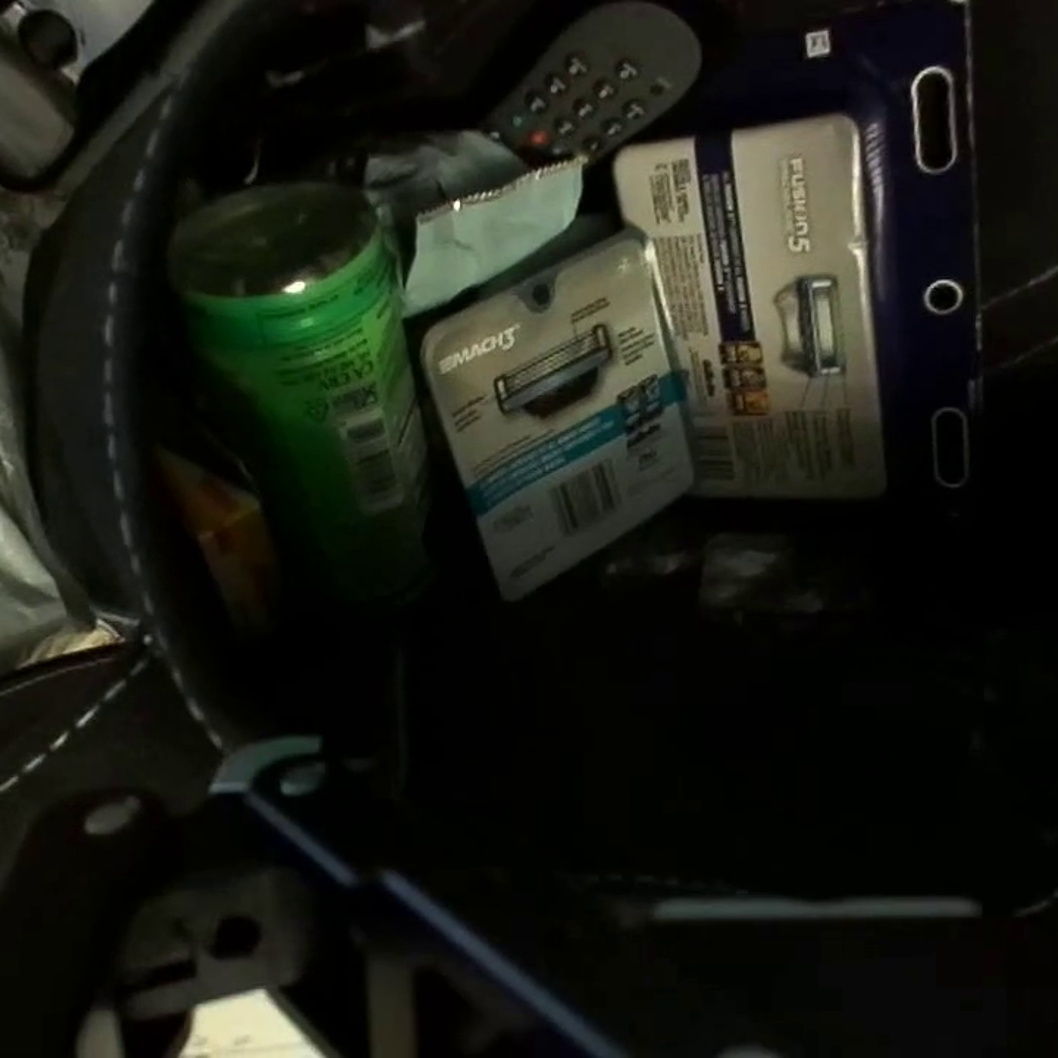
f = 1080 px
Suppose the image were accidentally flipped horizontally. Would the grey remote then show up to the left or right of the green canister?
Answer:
left
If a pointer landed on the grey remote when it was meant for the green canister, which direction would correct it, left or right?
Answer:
left
